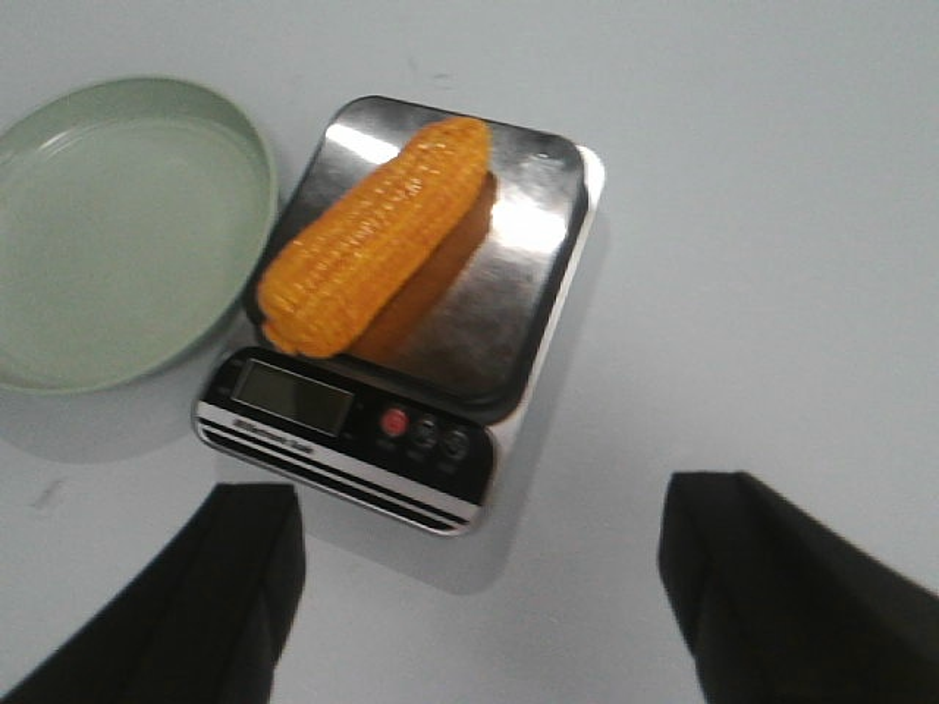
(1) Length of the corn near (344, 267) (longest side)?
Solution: 13.3 centimeters
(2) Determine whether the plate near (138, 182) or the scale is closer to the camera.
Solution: the scale
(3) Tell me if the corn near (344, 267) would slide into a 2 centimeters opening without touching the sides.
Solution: no
